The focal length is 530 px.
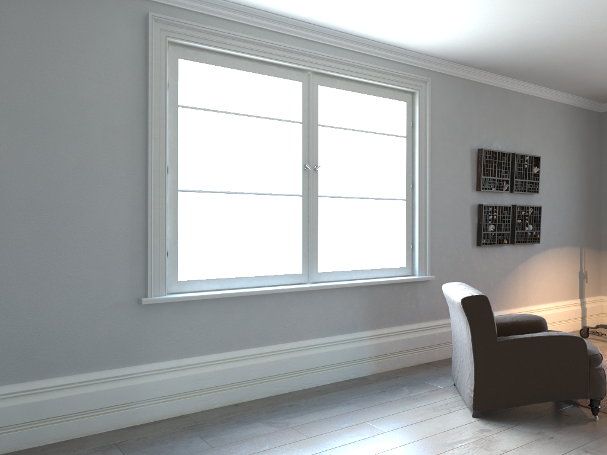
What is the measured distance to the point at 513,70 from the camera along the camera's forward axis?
5.10 metres

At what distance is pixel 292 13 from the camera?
3740 mm

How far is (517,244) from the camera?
5477 mm

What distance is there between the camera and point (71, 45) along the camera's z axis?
120 inches

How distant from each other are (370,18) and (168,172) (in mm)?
1837

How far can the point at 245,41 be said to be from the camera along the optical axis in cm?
369

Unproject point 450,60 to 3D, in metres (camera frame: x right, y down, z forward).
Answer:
(1.34, -1.50, 4.81)

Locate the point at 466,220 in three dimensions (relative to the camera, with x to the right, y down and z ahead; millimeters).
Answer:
(1575, -33, 5090)

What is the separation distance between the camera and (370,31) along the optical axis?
13.4ft

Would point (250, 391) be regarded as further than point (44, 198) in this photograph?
Yes

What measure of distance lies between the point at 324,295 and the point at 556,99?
12.6ft

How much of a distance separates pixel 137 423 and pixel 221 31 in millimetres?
2594

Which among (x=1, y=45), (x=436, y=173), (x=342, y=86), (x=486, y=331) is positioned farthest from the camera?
(x=436, y=173)

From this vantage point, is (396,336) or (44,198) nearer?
(44,198)

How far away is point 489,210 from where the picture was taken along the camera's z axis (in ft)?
17.0

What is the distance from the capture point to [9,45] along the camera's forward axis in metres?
2.87

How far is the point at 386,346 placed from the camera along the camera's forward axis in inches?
174

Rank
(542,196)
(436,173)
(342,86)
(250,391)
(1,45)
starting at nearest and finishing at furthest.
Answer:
(1,45)
(250,391)
(342,86)
(436,173)
(542,196)

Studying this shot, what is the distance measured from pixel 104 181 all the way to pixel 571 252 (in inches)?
210

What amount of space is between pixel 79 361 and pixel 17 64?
1.71m

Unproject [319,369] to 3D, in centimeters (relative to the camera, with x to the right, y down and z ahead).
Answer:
(12, 112, 403)

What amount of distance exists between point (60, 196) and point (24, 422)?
1.26 m

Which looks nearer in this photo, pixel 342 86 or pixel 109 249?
pixel 109 249
